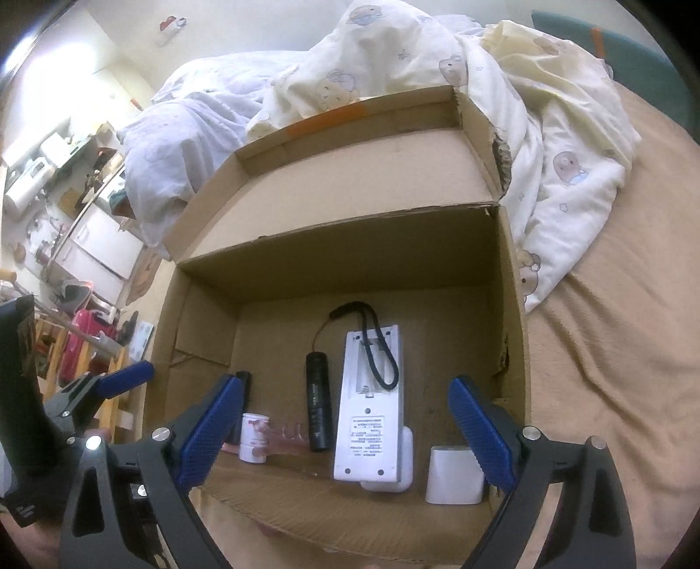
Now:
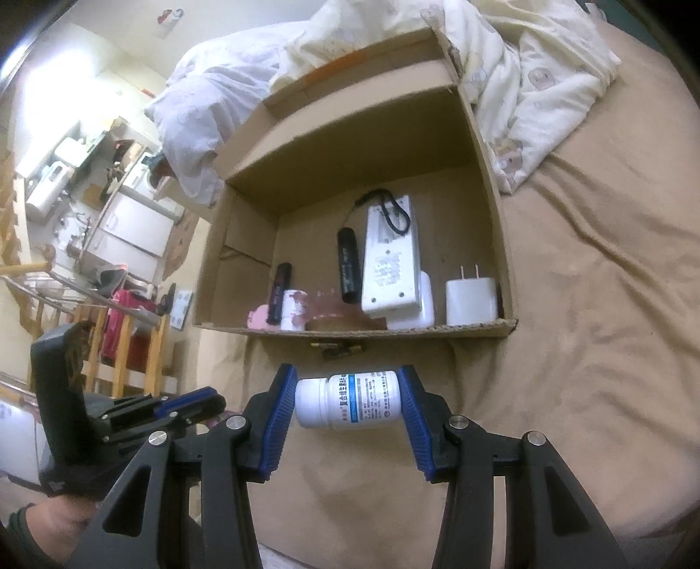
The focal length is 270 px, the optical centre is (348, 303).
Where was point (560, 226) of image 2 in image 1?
[566, 372]
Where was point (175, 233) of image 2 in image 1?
[143, 257]
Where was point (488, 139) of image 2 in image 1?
hidden
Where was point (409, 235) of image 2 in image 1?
[396, 392]
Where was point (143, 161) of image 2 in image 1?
[120, 176]
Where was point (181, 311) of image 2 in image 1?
[141, 344]
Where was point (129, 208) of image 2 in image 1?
[101, 222]
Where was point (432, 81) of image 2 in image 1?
[459, 185]
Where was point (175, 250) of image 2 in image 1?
[141, 275]
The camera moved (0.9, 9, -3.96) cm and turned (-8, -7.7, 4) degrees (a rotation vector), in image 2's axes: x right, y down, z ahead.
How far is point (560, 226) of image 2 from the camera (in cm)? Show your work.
In image 1: (566, 372)
Lens distortion: too large to triangulate
Depth by eye ≈ 17.8 cm
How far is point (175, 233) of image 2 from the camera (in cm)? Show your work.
In image 1: (143, 257)
Lens distortion: too large to triangulate
Depth by eye ≈ 228.6 cm
